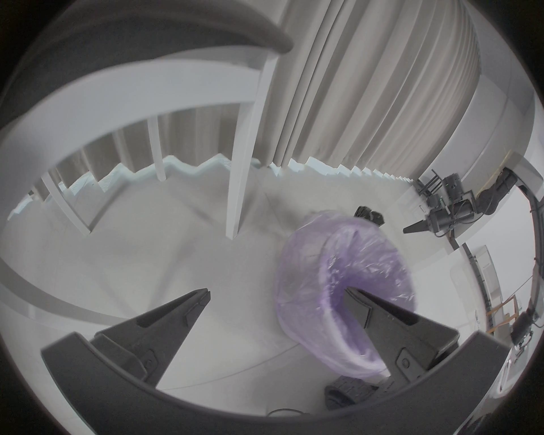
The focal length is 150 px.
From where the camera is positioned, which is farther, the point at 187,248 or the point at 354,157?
the point at 354,157

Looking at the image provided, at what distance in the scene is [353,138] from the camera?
27.99 inches

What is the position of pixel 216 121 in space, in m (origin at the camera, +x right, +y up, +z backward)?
(-0.218, 0.380, -0.491)

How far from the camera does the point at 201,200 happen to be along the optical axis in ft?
1.56

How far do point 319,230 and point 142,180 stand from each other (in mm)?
644

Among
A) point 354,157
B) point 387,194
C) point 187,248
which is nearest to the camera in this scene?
point 187,248

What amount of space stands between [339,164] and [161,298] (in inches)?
41.81

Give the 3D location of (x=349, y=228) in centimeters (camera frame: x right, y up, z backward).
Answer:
(13.0, -1.6, -22.8)

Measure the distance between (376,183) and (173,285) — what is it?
4.888 feet

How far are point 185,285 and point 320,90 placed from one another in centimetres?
86.4

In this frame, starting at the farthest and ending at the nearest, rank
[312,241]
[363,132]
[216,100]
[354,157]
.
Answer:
[354,157], [363,132], [312,241], [216,100]

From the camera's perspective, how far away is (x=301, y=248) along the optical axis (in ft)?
0.68

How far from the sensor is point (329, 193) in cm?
73.6

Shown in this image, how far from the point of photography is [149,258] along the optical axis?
1.022 ft

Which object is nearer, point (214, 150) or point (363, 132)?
point (214, 150)

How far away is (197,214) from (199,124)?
0.31 metres

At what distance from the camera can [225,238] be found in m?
0.42

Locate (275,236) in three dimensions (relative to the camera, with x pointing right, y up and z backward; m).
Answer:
(0.012, -0.057, -0.475)

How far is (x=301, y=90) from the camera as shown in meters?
0.42

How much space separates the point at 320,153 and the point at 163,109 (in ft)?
2.98

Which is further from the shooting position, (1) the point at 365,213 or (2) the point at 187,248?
(1) the point at 365,213

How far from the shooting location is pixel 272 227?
49.4cm

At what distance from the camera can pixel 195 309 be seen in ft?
0.24
